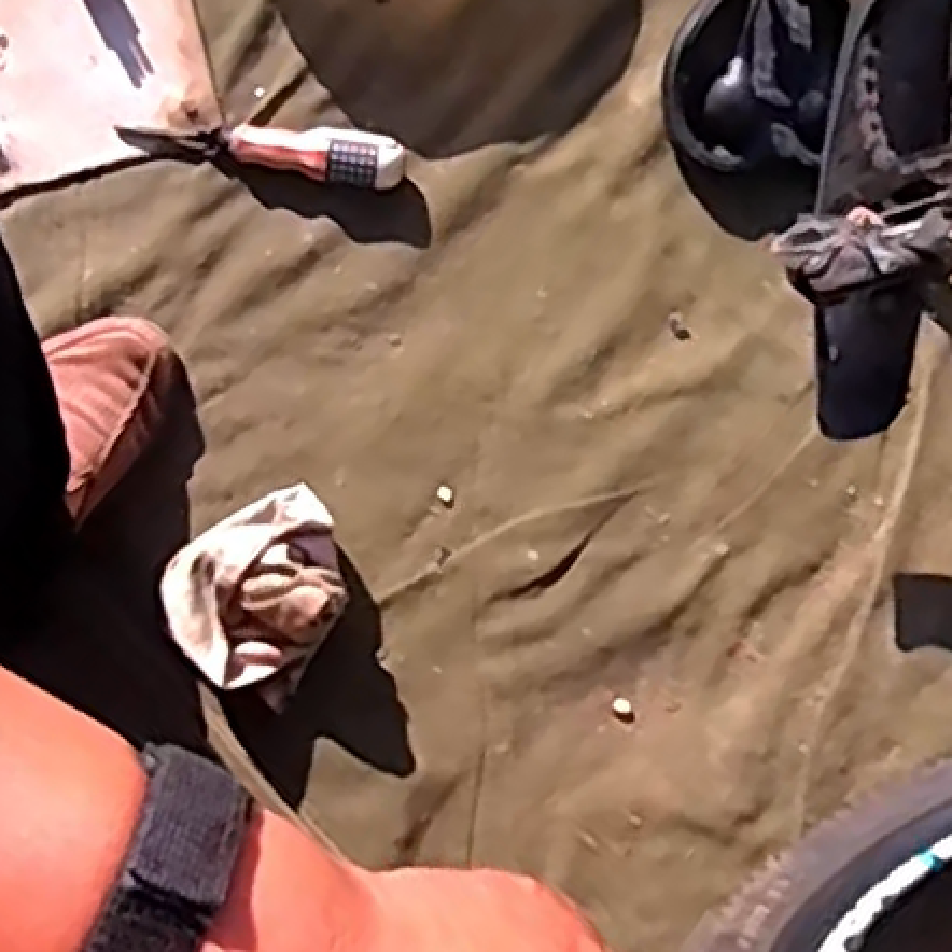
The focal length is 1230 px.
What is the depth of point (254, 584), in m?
0.718
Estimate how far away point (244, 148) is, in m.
0.809
